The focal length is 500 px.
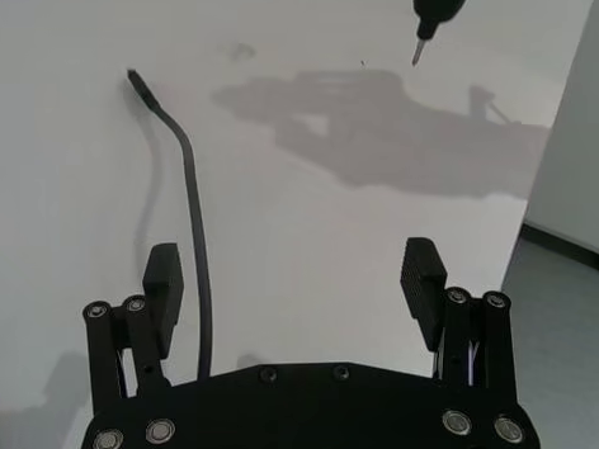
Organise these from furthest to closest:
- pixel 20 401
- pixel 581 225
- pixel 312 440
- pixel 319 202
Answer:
pixel 581 225
pixel 319 202
pixel 20 401
pixel 312 440

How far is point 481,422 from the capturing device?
10.5 cm

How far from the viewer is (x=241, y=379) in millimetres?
114

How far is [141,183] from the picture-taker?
300 mm

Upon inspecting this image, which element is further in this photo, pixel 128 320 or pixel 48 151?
pixel 48 151

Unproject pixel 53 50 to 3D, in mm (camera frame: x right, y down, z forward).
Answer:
(-180, -128, 358)

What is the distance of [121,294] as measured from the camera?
0.261m

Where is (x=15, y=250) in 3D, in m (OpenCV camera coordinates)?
(-0.159, 0.015, 0.271)

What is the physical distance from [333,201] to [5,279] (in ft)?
0.617

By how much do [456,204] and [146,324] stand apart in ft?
0.715

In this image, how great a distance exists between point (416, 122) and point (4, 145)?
271 mm

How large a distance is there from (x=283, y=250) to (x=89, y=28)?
242mm

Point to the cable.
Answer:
[189, 194]

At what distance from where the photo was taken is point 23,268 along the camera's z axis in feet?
0.870

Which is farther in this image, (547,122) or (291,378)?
(547,122)

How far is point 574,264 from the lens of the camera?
115.1 cm

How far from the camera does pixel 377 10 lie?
418 mm

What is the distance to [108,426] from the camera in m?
0.104
